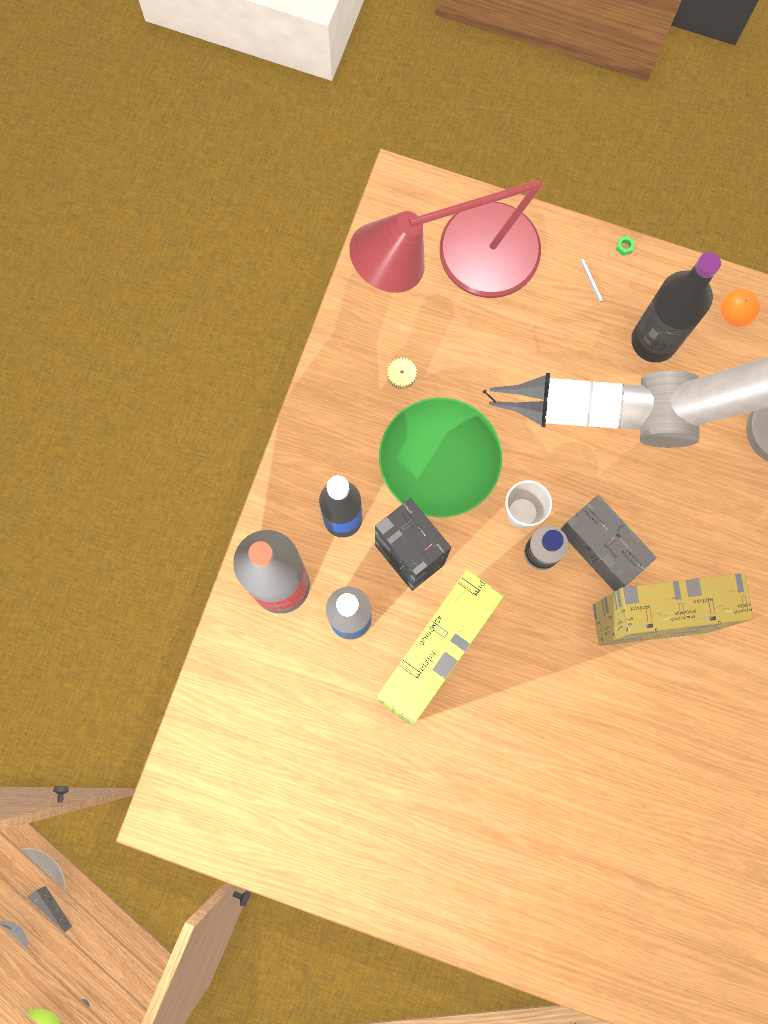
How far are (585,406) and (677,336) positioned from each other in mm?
184

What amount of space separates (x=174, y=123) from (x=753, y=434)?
1757mm

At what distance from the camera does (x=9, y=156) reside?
2.776 metres

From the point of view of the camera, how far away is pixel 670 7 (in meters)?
2.540

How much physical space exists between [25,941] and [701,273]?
162.0cm

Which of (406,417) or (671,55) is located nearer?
(406,417)

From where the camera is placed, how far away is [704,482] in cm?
174.0

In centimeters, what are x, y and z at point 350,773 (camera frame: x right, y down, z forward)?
(-5.0, 38.8, 165.1)

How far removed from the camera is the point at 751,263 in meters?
2.733

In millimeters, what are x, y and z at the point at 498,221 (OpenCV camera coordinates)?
(185, -470, 1803)

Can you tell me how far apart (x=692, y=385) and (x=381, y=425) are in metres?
0.478

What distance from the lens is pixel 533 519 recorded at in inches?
67.82

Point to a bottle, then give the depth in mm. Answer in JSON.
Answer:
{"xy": [341, 507], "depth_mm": 1553}

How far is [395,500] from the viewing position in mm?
1731

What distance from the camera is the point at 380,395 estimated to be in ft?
5.788

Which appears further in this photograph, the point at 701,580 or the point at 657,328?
the point at 657,328

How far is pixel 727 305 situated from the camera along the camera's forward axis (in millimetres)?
1750

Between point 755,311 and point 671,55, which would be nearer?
point 755,311
